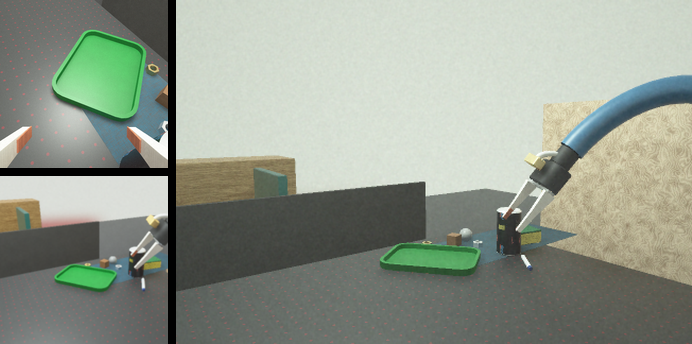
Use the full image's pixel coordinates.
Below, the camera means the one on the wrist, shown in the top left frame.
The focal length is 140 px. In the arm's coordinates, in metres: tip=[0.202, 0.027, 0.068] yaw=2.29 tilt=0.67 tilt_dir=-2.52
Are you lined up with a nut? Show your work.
Nut: pixel (167, 125)
Where the gripper would land if lowered vertically: (74, 152)
Offset right in the image ≈ 0.173 m
Offset up in the image ≈ 0.047 m
Image right, in the arm's axes = (cos(yaw), sin(yaw)) = (cos(2.29), sin(2.29)) = (-0.659, 0.752)
Image up, in the arm's axes = (-sin(yaw), cos(yaw)) = (-0.752, -0.659)
Move = offset right * image right + offset up * image up = 0.173 * (-0.659, 0.752) + 0.047 * (-0.752, -0.659) = (-0.149, 0.099) m
Target = tip + move = (0.202, 0.027) + (-0.149, 0.099) = (0.053, 0.126) m
Distance to move = sqrt((-0.149)^2 + 0.099^2) = 0.179 m
Lined up (within 0.02 m)? 0.179 >= 0.02, so no
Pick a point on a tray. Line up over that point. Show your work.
Tray: pixel (102, 75)
Where the gripper would land if lowered vertically: (74, 152)
Offset right in the image ≈ 0.060 m
Offset up in the image ≈ 0.161 m
Image right, in the arm's axes = (cos(yaw), sin(yaw)) = (cos(2.29), sin(2.29)) = (-0.659, 0.752)
Image up, in the arm's axes = (-sin(yaw), cos(yaw)) = (-0.752, -0.659)
Move = offset right * image right + offset up * image up = 0.060 * (-0.659, 0.752) + 0.161 * (-0.752, -0.659) = (-0.161, -0.061) m
Target = tip + move = (0.202, 0.027) + (-0.161, -0.061) = (0.041, -0.034) m
Distance to move = sqrt((-0.161)^2 + (-0.061)^2) = 0.172 m
Lined up already (within 0.02 m)? 0.172 >= 0.02, so no
